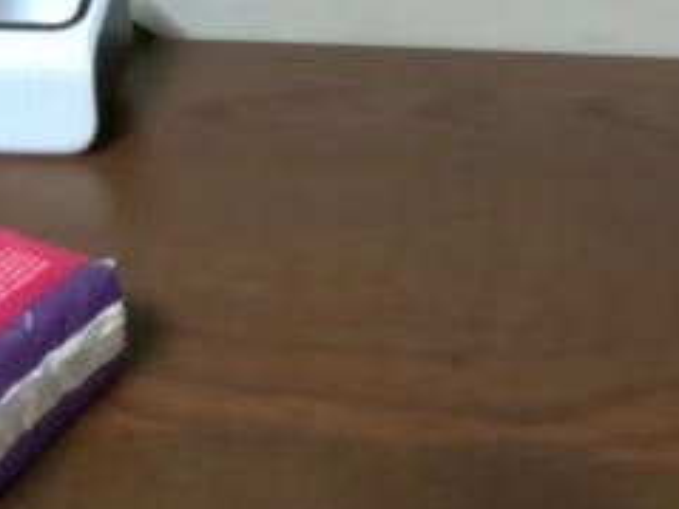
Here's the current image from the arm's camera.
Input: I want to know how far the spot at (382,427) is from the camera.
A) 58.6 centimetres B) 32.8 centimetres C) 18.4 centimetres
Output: B
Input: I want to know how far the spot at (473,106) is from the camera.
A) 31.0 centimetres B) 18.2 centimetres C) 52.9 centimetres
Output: C
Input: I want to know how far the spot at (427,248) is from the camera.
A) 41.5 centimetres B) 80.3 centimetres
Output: A
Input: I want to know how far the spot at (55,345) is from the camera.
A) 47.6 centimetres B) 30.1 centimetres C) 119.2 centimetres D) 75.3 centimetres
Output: B
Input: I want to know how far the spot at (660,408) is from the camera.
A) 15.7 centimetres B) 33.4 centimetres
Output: B
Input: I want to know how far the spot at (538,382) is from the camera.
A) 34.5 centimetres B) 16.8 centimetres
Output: A
